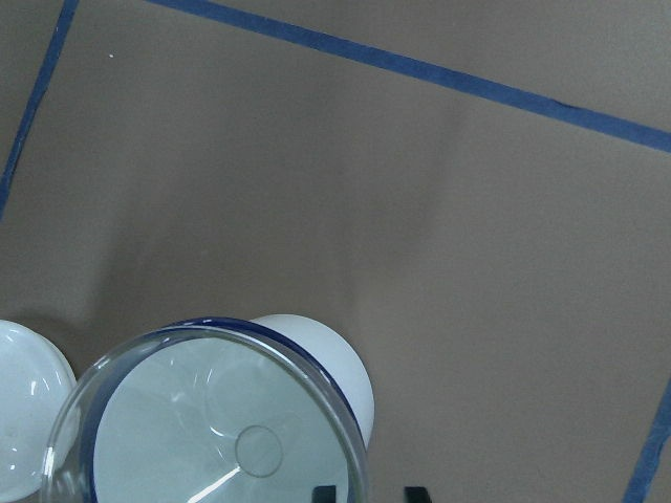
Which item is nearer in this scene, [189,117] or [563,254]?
[563,254]

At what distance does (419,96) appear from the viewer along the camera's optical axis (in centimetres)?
26.5

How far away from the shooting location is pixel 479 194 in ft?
0.845

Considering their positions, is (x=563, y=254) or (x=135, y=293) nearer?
(x=563, y=254)

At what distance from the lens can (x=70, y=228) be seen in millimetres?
296

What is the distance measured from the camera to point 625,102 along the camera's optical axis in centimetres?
24.8

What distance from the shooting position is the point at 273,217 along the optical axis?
0.276 metres

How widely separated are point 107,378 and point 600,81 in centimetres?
27.0

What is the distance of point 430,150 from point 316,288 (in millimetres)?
98

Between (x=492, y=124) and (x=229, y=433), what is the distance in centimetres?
19.9

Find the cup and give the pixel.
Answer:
(332, 362)

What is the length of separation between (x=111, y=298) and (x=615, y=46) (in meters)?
0.310

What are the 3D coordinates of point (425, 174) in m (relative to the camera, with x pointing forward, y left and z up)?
(0.263, -0.048, 0.043)

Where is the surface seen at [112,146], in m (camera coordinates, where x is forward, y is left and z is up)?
(0.294, 0.134, 0.065)

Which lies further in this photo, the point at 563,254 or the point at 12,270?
the point at 12,270

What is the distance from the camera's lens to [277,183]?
276mm

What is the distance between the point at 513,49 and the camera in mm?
258

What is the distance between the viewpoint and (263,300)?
275 millimetres
